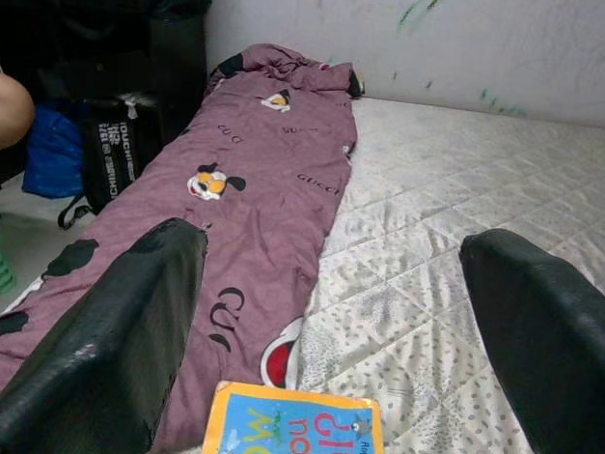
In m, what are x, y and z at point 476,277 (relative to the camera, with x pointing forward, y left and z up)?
(0.095, -0.042, -0.012)

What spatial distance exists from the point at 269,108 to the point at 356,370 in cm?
79.0

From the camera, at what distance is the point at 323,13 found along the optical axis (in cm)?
124.7

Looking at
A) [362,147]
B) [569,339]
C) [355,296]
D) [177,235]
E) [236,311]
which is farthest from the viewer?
[362,147]

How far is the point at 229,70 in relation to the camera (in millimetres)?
1291

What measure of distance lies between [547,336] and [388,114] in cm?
124.7

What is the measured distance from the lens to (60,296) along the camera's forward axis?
522 millimetres

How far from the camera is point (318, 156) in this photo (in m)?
0.904

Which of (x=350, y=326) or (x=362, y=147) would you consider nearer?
(x=350, y=326)

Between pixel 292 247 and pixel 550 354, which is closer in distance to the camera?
pixel 550 354

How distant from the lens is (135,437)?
0.218 feet

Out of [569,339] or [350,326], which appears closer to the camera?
[569,339]

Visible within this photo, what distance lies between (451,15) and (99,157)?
117.4cm

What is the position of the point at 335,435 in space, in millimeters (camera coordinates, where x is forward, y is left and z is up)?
(410, -34, -217)

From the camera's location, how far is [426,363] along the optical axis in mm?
499

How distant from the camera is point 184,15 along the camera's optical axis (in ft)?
3.397

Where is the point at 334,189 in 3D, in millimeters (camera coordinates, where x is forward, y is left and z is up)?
(814, -66, 78)

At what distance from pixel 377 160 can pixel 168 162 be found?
49.0 cm

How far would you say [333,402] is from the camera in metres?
0.437

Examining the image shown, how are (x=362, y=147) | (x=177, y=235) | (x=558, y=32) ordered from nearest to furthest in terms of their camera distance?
(x=177, y=235) < (x=362, y=147) < (x=558, y=32)

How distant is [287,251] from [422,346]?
9.34 inches

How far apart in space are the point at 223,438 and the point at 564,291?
1.310ft

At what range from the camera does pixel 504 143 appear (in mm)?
1115
